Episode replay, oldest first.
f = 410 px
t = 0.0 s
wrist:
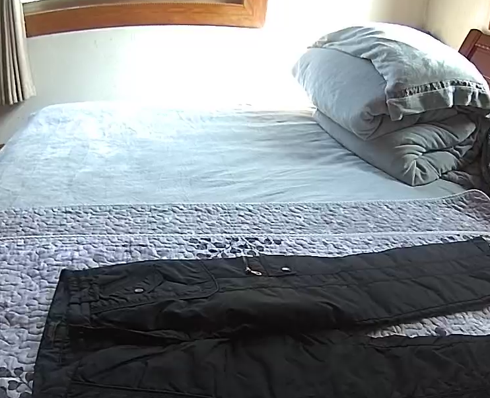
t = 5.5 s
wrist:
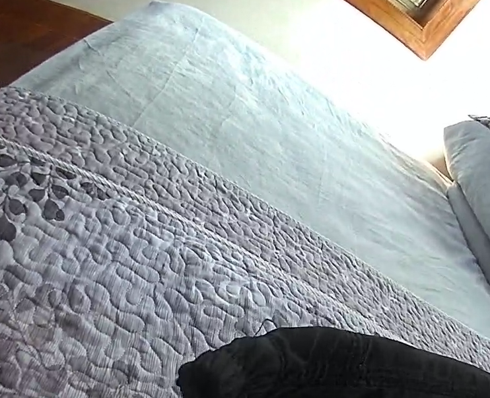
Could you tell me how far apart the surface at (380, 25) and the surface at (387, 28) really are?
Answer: 0.04 m.
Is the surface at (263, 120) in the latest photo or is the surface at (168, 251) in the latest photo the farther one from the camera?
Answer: The surface at (263, 120) in the latest photo.
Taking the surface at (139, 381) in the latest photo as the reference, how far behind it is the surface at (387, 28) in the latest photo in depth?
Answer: 1.45 m.
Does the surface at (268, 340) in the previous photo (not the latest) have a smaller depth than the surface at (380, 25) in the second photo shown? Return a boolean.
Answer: True
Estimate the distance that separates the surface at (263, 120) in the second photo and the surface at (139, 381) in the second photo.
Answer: 0.72 m.
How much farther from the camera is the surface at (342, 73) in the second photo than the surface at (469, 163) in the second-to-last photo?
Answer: 0.60 m.
